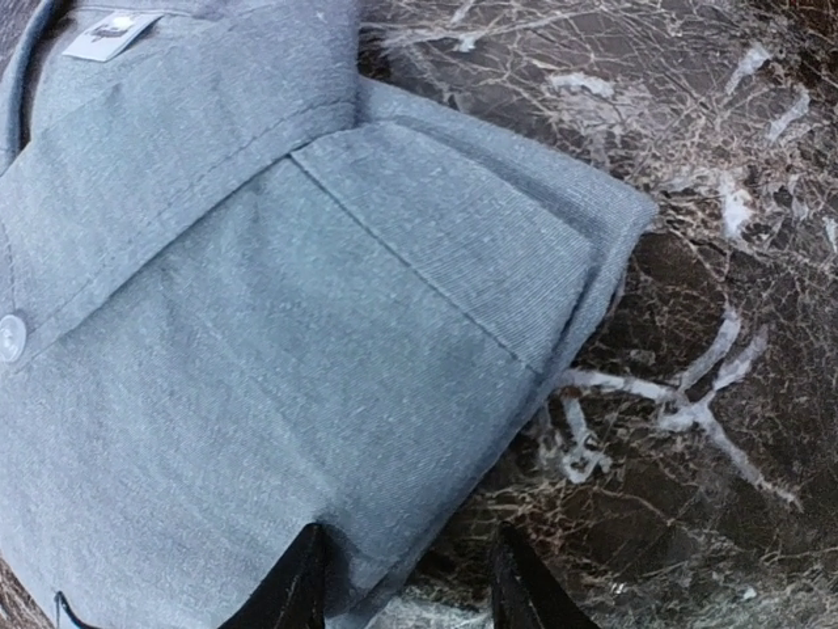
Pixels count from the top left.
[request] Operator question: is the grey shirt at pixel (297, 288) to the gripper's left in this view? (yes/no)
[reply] yes
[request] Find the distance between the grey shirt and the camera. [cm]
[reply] 8.0
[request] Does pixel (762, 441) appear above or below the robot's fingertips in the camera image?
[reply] above
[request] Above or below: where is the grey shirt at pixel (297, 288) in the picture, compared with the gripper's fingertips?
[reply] above
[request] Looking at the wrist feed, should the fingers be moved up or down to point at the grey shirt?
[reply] up
